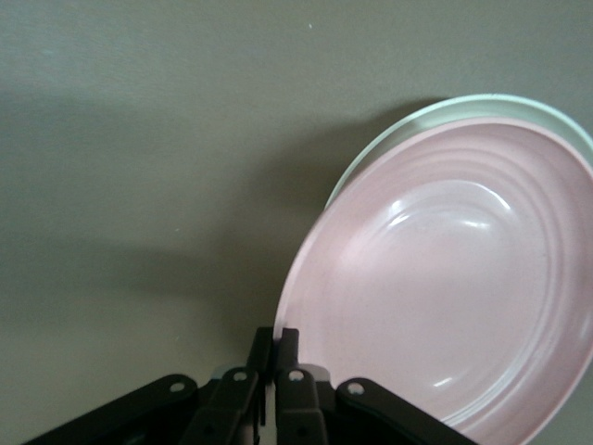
Prompt: Need depth of the spot at (541, 294) from the camera.
Response: 8.1 inches

Prompt: What depth does the camera see the pink plate at (446, 287) at?
Response: 7.8 inches

Prompt: Find the depth of the spot at (542, 316).
Response: 8.2 inches

Prompt: What's the range from the camera to the spot at (317, 172)?
Response: 8.8 inches

